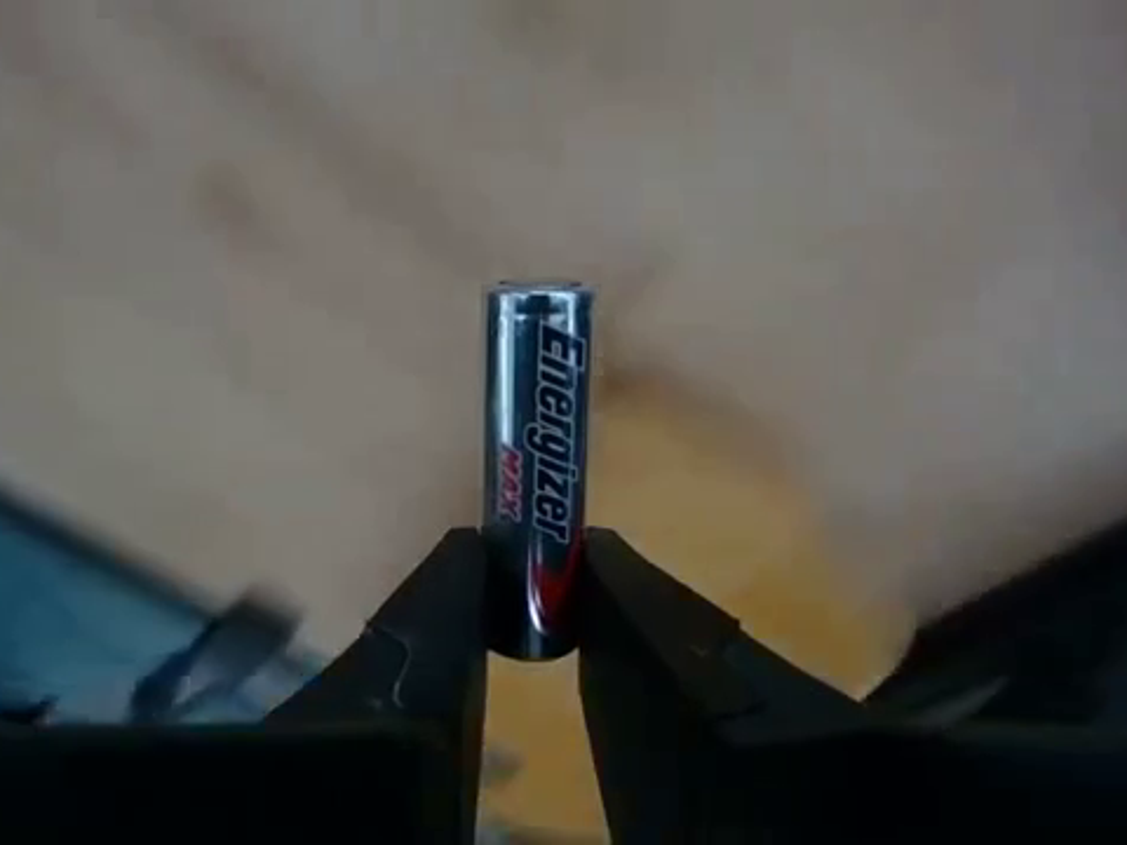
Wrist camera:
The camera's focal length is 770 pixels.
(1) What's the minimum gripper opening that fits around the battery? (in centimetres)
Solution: 1.2
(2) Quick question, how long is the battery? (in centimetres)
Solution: 4.5
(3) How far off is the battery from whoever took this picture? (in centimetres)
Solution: 8.6
